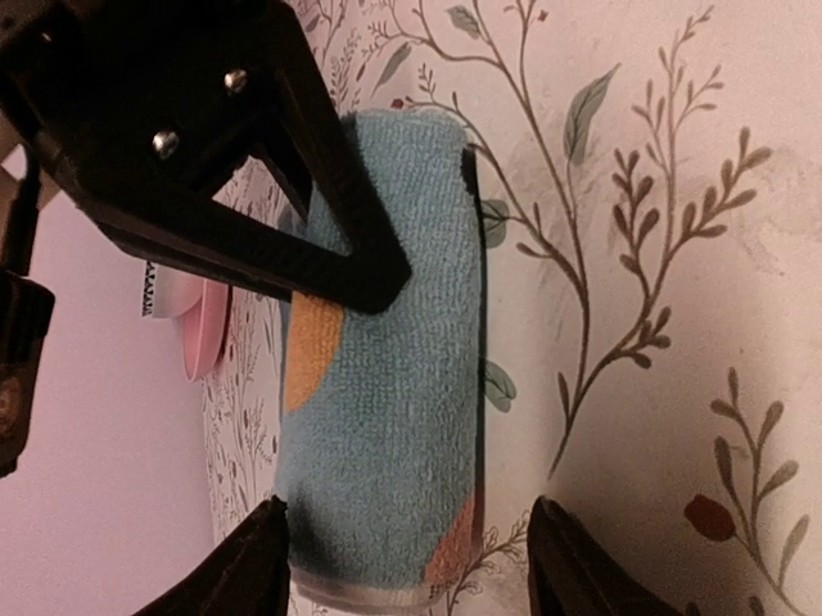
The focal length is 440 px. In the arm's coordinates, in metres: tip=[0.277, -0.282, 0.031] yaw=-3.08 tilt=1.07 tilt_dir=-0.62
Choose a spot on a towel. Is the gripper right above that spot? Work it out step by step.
Towel: at (375, 484)
Where the gripper would land: (408, 523)
Error right in the picture ≈ 0.000 m
Error up in the picture ≈ 0.011 m
Picture right, in the arm's axes = (cos(yaw), sin(yaw)) = (cos(-3.08), sin(-3.08)) = (-0.998, -0.062)
Picture up, in the arm's axes = (-sin(yaw), cos(yaw)) = (0.062, -0.998)
Move = error right · picture right + error up · picture up = 0.000 · (-0.998, -0.062) + 0.011 · (0.062, -0.998) = (0.001, -0.011) m
Target = tip + move = (0.277, -0.282) + (0.001, -0.011) = (0.278, -0.293) m
Distance to move = √(0.001² + (-0.011)²) = 0.011 m
Lined up (within 0.02 m)? 0.011 < 0.02, so yes
